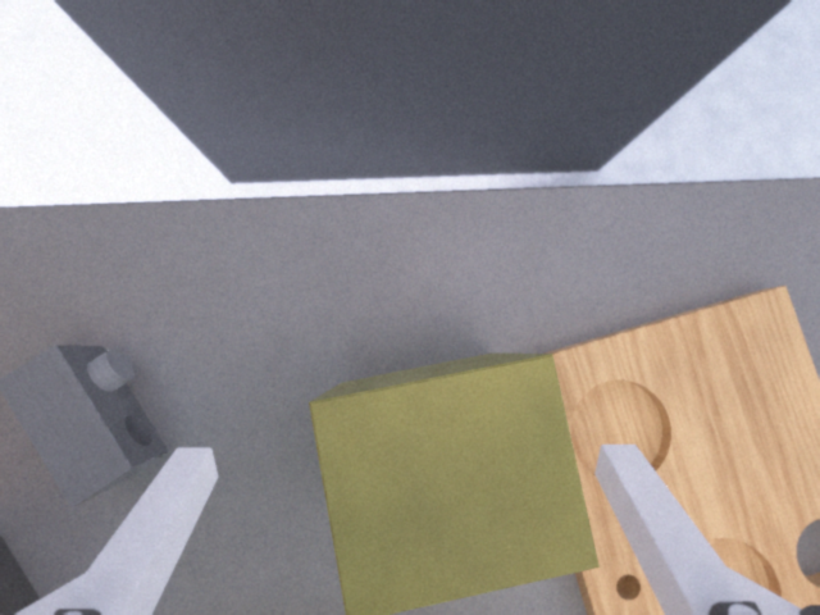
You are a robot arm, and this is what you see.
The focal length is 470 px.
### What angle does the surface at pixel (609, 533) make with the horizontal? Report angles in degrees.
0

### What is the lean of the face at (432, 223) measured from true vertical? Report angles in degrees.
90

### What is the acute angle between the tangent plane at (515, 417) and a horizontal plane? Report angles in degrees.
0

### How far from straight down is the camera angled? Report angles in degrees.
6

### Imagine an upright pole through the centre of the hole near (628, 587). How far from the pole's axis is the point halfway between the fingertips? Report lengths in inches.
5

